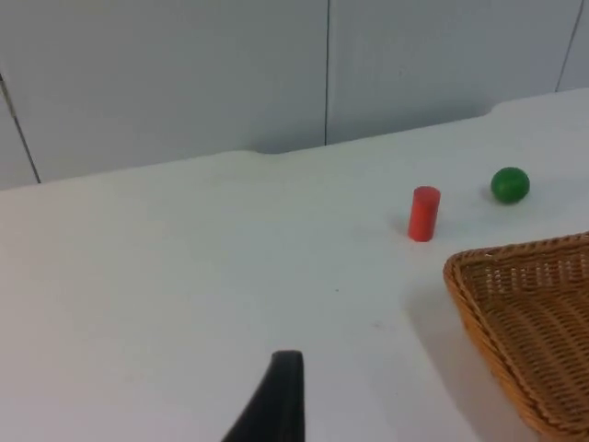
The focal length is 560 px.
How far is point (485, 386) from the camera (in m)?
0.506
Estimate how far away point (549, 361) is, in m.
0.510
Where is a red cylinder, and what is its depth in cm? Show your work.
Pixel: (426, 195)
Opposite edges: (419, 241), (428, 186)
Size in pixels = √((428 - 419)² + (241 - 186)²) = 56 px
True size ≈ 6.7 cm
Distance from the camera = focal length × true size / size in pixels = 560 × 6.7 / 56 = 67.0 cm
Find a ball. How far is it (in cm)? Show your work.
Pixel: (510, 183)
Opposite edges: (497, 171), (522, 197)
Size in pixels = √((522 - 497)² + (197 - 171)²) = 36 px
True size ≈ 4.4 cm
Distance from the camera = focal length × true size / size in pixels = 560 × 4.4 / 36 = 68.4 cm
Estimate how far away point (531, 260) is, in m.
0.555
